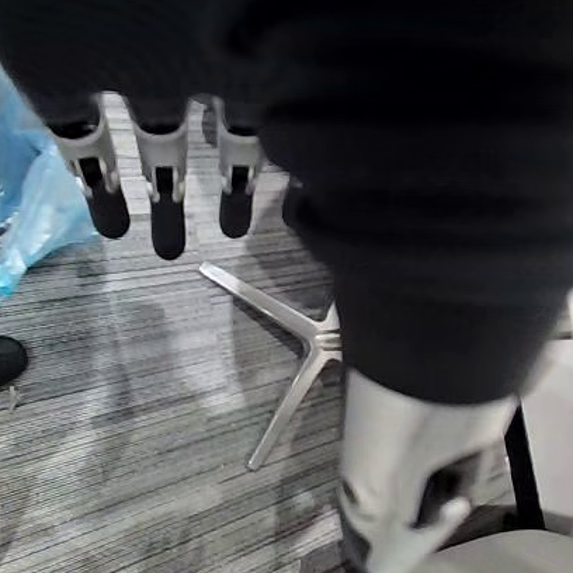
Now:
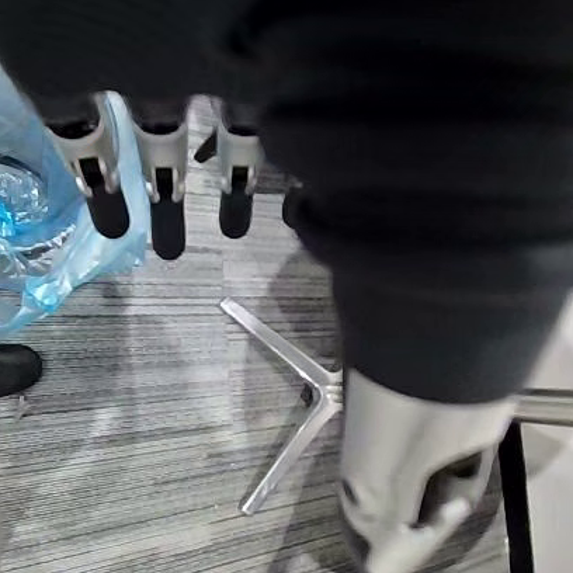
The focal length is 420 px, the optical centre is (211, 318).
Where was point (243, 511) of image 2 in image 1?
[249, 468]
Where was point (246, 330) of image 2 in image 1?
[229, 292]
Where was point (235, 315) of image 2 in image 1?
[215, 278]
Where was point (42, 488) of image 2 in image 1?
[48, 472]
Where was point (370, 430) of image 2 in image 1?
on the gripper
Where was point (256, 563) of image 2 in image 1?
[268, 514]
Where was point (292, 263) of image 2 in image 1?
[267, 217]
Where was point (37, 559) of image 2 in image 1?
[54, 541]
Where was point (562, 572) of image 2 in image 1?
[562, 481]
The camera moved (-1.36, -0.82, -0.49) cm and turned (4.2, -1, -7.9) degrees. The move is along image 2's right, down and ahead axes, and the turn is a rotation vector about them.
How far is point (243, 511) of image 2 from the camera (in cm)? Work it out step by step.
Same point in image 1: (249, 468)
Lens distortion: small
Without the rotation = (249, 468) rotated by (-4.2, 1, 7.9) degrees = (234, 508)
Parallax in x = 234 - 243 = -9 px, too small to triangulate
Estimated depth ≈ 64.5 cm
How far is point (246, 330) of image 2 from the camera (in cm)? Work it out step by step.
Same point in image 1: (229, 292)
Lens distortion: small
Without the rotation = (229, 292) rotated by (-4.2, 1, 7.9) degrees = (238, 326)
Parallax in x = 238 - 246 = -8 px, too small to triangulate
Estimated depth ≈ 67.6 cm
